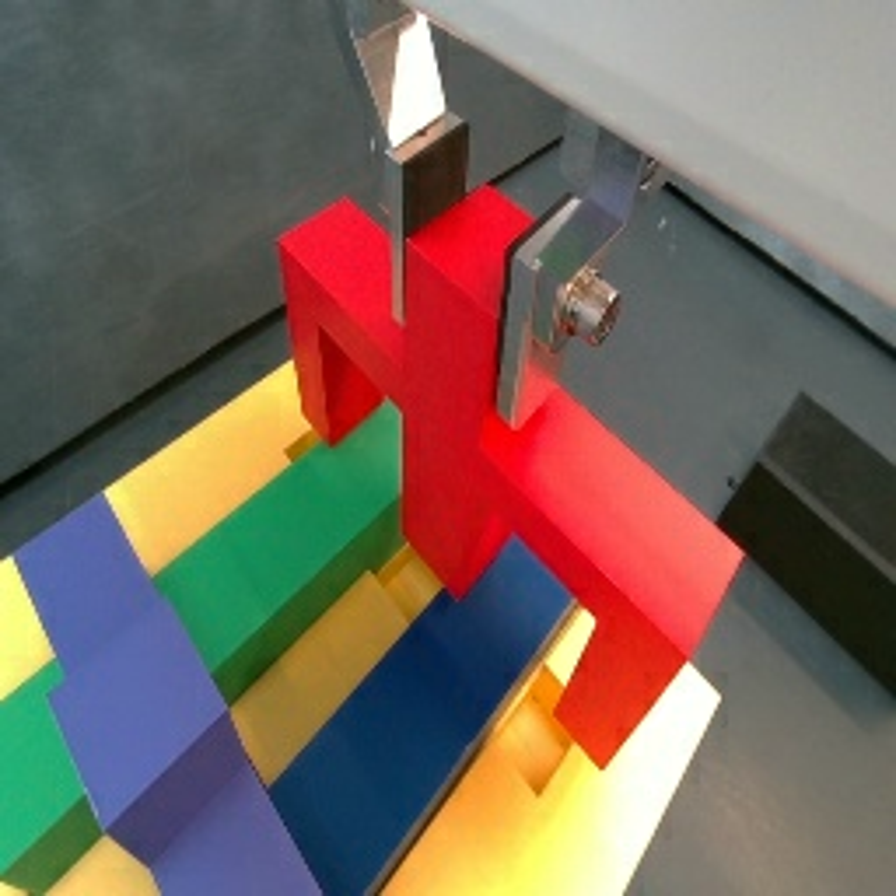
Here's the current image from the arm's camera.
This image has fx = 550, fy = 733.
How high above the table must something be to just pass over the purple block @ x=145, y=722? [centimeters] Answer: around 12.8 cm
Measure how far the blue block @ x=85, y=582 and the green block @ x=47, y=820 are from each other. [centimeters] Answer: around 5.1 cm
